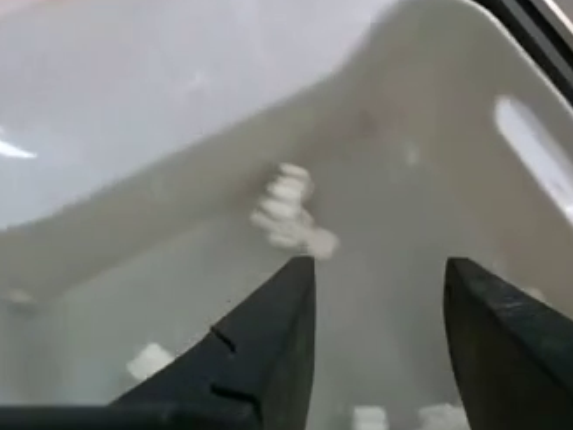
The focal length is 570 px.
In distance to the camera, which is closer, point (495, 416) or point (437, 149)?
point (495, 416)

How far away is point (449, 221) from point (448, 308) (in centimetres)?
13.1

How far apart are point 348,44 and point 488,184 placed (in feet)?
0.324

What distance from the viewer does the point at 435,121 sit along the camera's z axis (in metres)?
0.214

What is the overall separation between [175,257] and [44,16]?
0.134 meters

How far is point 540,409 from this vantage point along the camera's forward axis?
2.68 inches

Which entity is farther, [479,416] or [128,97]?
[128,97]

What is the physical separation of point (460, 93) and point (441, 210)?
5.3cm

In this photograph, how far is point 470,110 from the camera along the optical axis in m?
0.195

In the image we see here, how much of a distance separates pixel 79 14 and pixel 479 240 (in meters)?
0.204

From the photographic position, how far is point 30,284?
19.8cm

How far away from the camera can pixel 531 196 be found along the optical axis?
188 mm

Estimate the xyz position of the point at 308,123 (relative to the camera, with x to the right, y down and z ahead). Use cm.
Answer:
(0.8, -3.3, 20.6)

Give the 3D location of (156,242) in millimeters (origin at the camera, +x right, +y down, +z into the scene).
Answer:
(-49, 10, 222)

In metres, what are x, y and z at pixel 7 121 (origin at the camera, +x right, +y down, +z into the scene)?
(-0.116, -0.039, 0.248)

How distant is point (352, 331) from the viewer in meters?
0.213

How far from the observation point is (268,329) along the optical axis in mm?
77

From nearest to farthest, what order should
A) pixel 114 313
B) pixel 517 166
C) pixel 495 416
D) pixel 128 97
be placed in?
pixel 495 416 < pixel 517 166 < pixel 114 313 < pixel 128 97

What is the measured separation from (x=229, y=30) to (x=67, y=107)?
79mm

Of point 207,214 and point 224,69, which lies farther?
point 224,69

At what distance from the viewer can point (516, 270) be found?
213mm

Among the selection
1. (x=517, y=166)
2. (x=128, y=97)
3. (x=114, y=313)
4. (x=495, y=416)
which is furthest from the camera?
(x=128, y=97)

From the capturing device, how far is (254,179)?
0.220m
